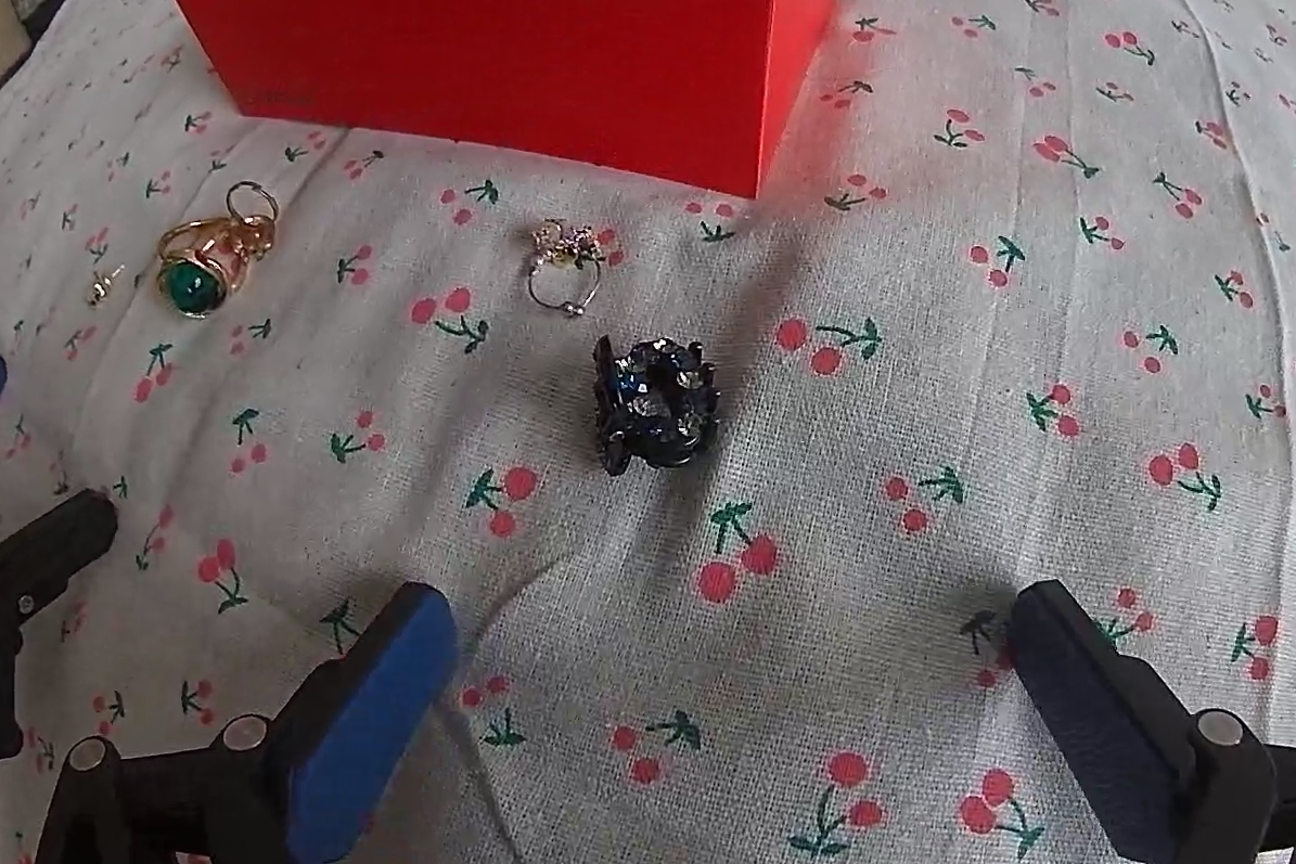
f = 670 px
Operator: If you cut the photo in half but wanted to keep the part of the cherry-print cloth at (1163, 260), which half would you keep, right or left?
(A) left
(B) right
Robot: (B)
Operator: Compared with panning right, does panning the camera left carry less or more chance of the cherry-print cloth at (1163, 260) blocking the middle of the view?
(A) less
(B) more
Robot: (A)
